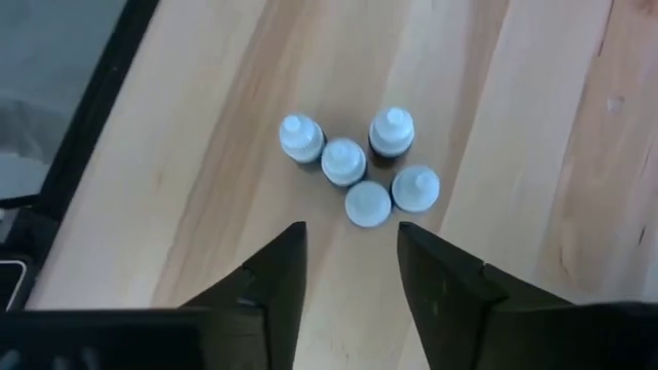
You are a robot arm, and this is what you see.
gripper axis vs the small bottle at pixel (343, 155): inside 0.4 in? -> no
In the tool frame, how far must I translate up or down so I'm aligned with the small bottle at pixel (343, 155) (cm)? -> Go 2.1 cm up.
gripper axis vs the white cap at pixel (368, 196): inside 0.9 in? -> yes
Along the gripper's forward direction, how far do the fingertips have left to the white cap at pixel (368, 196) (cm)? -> 1.9 cm from the fingertips.
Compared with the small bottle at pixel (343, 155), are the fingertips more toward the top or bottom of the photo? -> The fingertips are nearer the bottom of the photo than the small bottle at pixel (343, 155).
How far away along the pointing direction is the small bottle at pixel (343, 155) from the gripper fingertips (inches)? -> It's 1.1 in.
